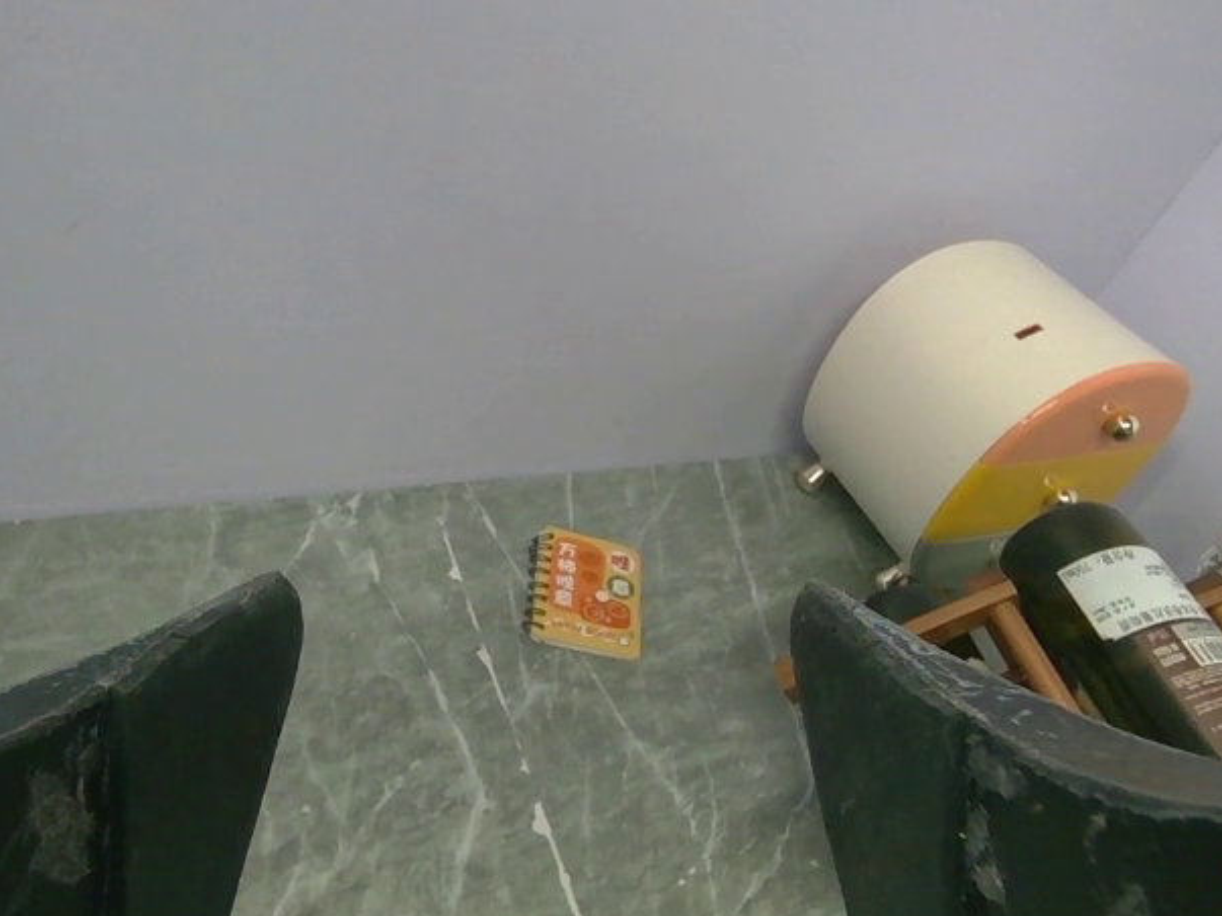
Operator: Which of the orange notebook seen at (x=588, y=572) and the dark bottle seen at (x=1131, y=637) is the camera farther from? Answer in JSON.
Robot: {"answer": "orange notebook"}
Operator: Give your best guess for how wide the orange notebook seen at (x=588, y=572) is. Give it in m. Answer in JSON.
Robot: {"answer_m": 0.085}
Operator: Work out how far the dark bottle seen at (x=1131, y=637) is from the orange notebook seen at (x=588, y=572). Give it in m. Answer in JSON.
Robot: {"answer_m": 0.357}
